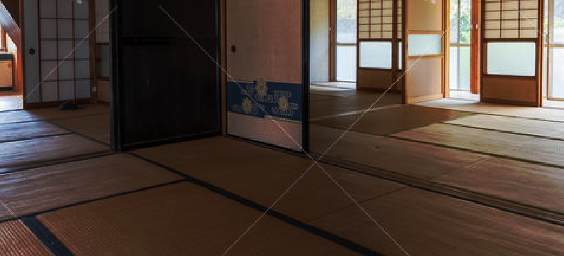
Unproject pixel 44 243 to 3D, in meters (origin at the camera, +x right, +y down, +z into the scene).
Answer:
(-1.06, 0.51, 2.29)

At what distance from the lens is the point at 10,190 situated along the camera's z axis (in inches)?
121

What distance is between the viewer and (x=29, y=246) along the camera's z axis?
7.39 ft

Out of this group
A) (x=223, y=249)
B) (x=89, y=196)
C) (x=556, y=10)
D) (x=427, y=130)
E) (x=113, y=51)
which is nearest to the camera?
(x=223, y=249)

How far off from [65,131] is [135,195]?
2.52 meters

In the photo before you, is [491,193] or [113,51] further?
[113,51]

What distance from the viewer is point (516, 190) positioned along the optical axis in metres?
3.14

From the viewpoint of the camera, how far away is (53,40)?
7171 mm

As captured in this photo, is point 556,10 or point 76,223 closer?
point 76,223

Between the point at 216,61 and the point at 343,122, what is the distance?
1.64 m

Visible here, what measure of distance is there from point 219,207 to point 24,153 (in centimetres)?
216

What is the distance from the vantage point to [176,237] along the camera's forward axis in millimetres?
2400

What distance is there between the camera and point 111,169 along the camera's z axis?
3590mm

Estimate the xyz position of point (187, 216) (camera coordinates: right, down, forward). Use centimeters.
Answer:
(-49, 45, 267)

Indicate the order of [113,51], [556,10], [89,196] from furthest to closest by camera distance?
[556,10]
[113,51]
[89,196]

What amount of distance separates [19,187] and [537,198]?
9.98ft

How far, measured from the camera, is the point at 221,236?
7.93 feet

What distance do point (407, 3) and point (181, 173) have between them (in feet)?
16.0

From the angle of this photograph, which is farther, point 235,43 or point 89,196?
point 235,43

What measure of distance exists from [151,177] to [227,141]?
4.14 feet

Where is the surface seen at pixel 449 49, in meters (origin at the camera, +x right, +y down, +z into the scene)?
(2.55, -1.22, 7.90)

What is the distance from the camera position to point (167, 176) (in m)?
3.42

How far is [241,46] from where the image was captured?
454cm
